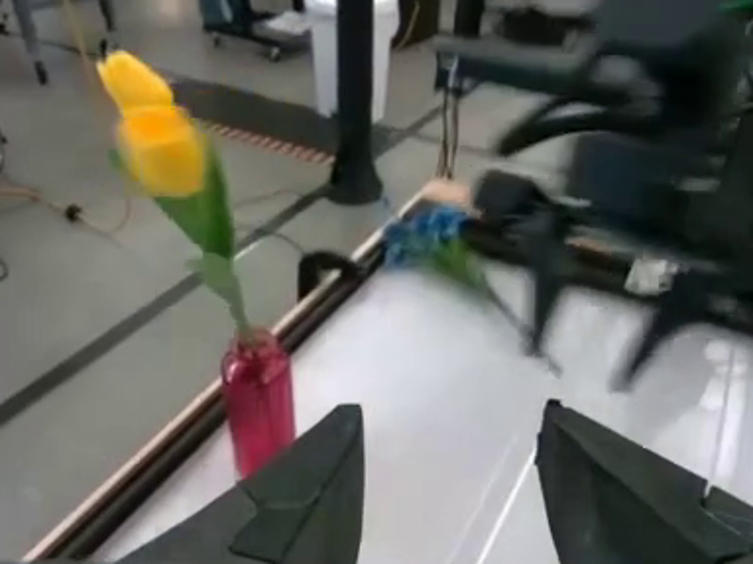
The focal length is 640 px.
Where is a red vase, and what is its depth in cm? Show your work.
Location: (258, 394)
Endpoints: (226, 406), (291, 401)
Size in the image = √((291 - 226)² + (406 - 401)²) = 65 px
True size ≈ 4.9 cm
Depth = focal length × true size / size in the image = 640 × 4.9 / 65 = 48.2 cm
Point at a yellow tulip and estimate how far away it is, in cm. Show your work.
Location: (162, 138)
Endpoints: (162, 107), (162, 195)
Size in the image = 195 - 107 = 88 px
True size ≈ 4.0 cm
Depth = focal length × true size / size in the image = 640 × 4.0 / 88 = 29.1 cm
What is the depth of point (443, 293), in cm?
75.2
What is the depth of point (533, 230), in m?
0.376
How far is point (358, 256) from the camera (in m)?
0.771
